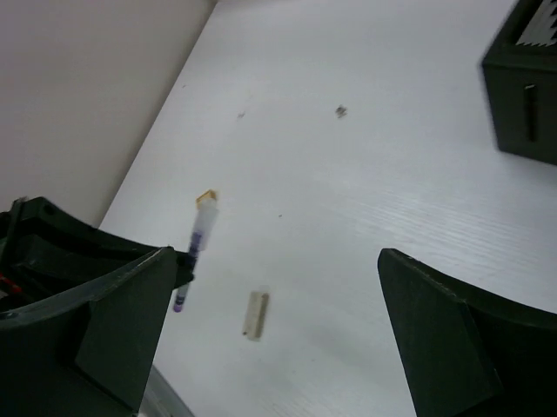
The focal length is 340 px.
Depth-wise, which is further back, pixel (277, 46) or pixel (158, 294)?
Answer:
pixel (277, 46)
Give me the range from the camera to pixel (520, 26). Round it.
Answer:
0.23 m
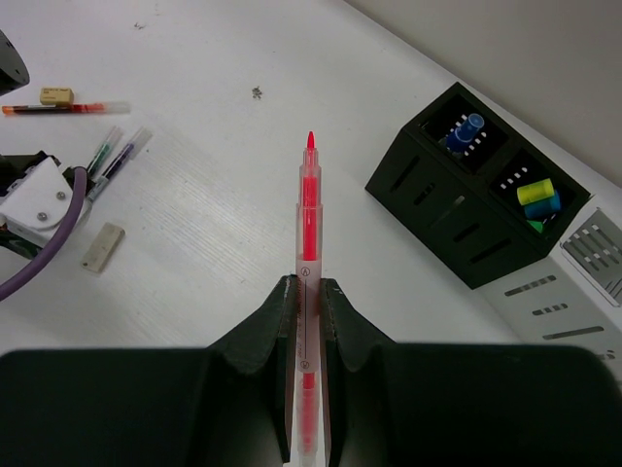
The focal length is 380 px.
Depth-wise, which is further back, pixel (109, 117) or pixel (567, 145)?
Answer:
pixel (567, 145)
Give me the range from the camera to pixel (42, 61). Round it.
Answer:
0.49 m
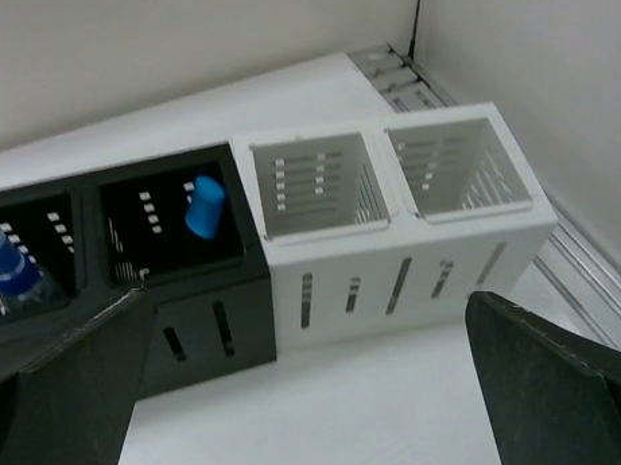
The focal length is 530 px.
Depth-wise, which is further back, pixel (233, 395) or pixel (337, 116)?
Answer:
pixel (337, 116)
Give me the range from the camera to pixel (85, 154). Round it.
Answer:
0.51 m
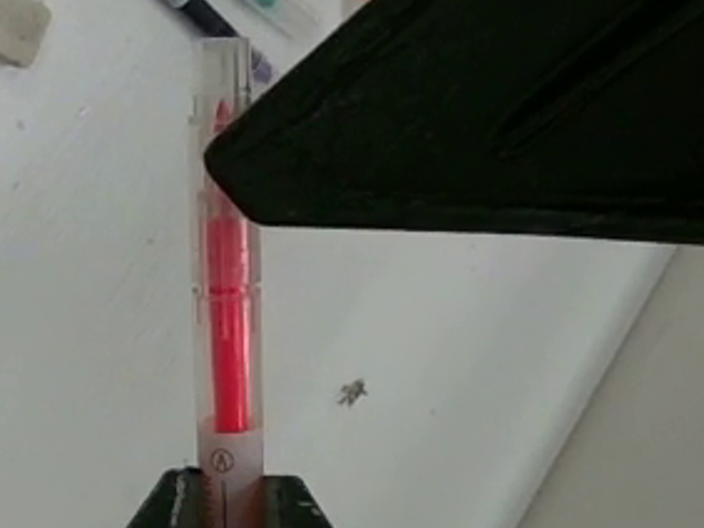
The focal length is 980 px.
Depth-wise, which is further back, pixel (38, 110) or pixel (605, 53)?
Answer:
pixel (38, 110)
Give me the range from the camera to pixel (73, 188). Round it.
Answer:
0.34 m
